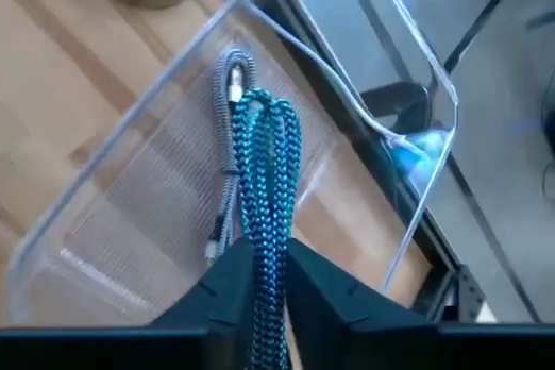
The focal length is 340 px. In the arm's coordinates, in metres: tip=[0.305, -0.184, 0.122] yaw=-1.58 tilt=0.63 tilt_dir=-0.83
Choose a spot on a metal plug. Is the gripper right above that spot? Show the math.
Metal plug: at (232, 89)
Spot straight below the gripper: (158, 229)
Gap right in the picture ≈ 0.047 m
Gap up in the picture ≈ 0.099 m
Picture right, in the arm's axes = (cos(yaw), sin(yaw)) = (cos(-1.58), sin(-1.58)) = (-0.009, -1.000)
Picture up, in the arm's axes = (-sin(yaw), cos(yaw)) = (1.000, -0.009)
Move = gap right × picture right + gap up × picture up = 0.047 × (-0.009, -1.000) + 0.099 × (1.000, -0.009) = (0.099, -0.048) m
New position = tip + move = (0.305, -0.184) + (0.099, -0.048) = (0.404, -0.232) m
Distance to move = √(0.099² + (-0.048)²) = 0.110 m
Lined up (within 0.02 m)? 0.110 ≥ 0.02, so no
